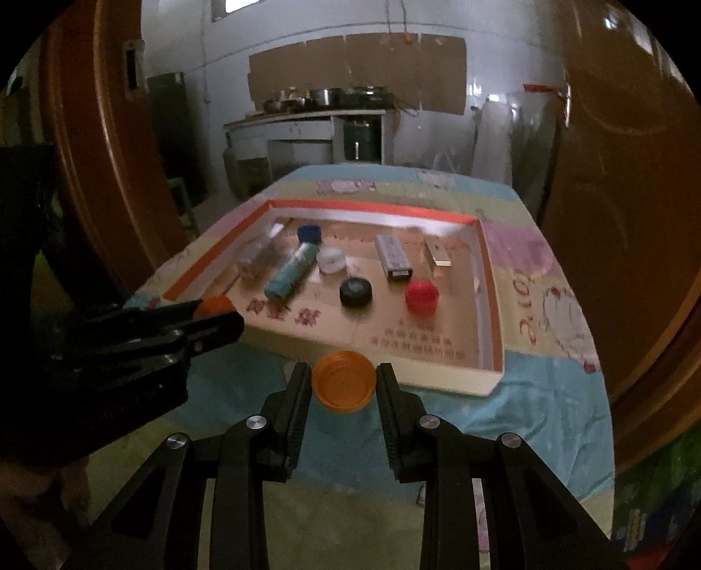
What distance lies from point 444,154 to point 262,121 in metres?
1.23

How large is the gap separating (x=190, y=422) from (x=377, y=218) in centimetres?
31.1

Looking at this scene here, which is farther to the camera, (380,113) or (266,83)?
(266,83)

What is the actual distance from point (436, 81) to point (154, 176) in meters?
2.03

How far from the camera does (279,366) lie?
0.20 meters

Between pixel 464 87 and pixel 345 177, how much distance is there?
174.1 centimetres

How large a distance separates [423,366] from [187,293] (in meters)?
0.24

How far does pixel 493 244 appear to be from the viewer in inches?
12.53

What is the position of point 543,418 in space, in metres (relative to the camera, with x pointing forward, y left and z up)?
(0.146, -0.146, -0.088)

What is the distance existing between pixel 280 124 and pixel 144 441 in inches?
73.97

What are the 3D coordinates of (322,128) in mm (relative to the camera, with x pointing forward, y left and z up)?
(1465, 149, 1089)

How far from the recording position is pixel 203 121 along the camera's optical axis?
2.01 metres

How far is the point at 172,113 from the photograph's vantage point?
5.678 ft

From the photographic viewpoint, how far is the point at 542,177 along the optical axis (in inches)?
36.45

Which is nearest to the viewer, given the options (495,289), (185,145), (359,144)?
(495,289)

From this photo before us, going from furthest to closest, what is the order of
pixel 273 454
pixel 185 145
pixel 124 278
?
pixel 185 145
pixel 124 278
pixel 273 454

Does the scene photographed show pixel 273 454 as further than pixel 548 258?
No

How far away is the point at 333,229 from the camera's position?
0.35 meters

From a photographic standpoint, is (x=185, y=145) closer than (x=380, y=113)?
No

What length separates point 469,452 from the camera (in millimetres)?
66

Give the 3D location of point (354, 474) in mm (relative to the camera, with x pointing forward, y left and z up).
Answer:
(139, -5, -105)

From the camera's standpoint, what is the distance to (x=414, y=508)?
4.67 inches

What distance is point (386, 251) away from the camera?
0.28 metres
